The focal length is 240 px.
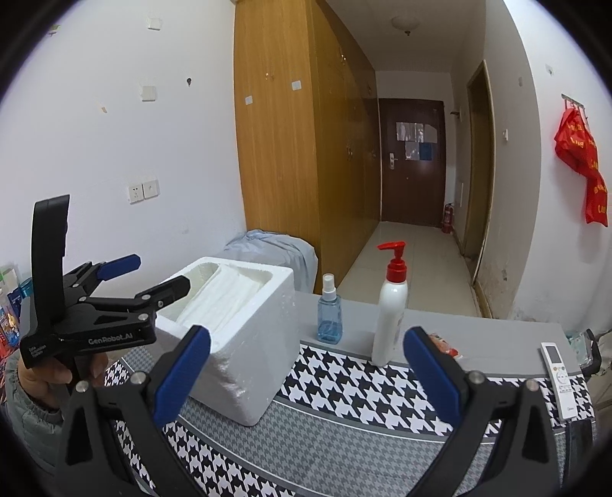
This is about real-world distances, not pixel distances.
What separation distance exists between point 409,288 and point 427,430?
1.806 meters

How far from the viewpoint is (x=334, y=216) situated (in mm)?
1669

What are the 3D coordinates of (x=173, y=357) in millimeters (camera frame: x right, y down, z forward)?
(-53, 39, 77)

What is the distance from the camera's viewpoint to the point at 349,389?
30.5cm

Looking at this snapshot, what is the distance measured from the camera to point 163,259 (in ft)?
3.600

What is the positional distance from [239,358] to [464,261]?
273.3cm

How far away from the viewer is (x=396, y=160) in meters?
3.206

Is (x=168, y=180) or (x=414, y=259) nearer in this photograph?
(x=168, y=180)

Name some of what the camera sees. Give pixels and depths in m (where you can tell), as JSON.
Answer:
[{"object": "box", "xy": [237, 344], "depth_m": 0.209}, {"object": "lotion pump bottle", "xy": [390, 310], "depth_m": 0.295}, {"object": "houndstooth cloth", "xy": [344, 386], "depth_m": 0.311}, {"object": "white remote", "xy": [559, 375]}, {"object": "blue spray bottle", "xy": [330, 310], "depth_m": 0.375}]

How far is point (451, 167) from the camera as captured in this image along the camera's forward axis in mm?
2847

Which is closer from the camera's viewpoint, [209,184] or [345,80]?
[209,184]

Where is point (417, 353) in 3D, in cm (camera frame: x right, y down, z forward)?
(4.9, 4.1, 9.0)

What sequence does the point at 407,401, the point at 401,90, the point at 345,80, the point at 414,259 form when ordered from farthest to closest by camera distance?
the point at 401,90 → the point at 414,259 → the point at 345,80 → the point at 407,401

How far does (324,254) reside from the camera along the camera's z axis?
5.212 ft

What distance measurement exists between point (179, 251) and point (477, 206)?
2.790 meters

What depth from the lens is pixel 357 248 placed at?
2419mm

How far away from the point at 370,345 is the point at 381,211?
3.580 meters

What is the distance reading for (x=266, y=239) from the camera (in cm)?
154.7
